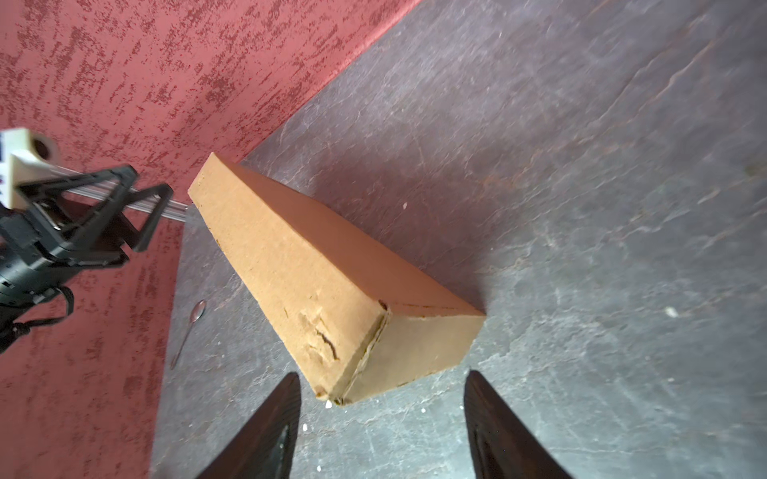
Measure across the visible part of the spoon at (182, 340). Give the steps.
True span ≈ 16.8 cm
Edge pixels: (170, 366), (203, 299)
Apparent span = √((203 − 170)² + (366 − 299)²) = 75 px
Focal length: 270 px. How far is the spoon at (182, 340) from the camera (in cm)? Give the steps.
Depth = focal length × true span / apparent span = 270 × 16.8 / 75 = 60.5 cm
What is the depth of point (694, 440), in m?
0.16
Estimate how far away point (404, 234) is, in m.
0.32
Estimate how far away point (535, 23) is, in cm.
28.2
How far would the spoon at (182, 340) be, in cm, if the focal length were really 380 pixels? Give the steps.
Depth = focal length × true span / apparent span = 380 × 16.8 / 75 = 85.1 cm
